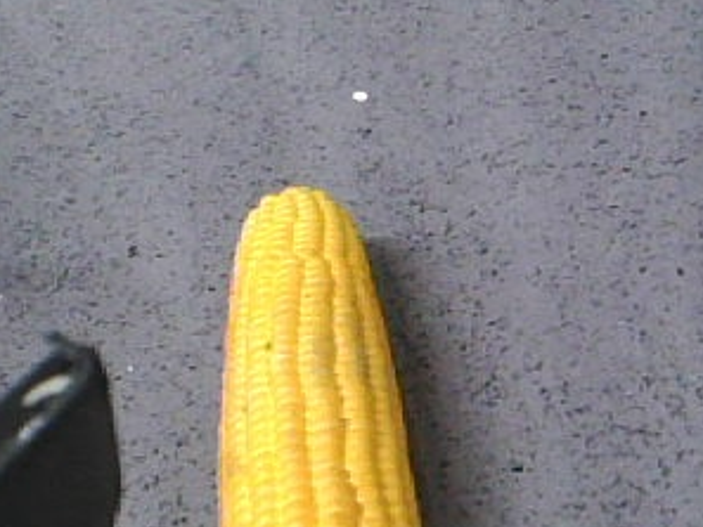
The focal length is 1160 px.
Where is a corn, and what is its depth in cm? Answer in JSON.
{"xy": [320, 469], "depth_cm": 27.7}
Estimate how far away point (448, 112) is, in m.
0.452
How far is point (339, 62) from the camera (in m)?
0.492
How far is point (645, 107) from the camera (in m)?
0.434
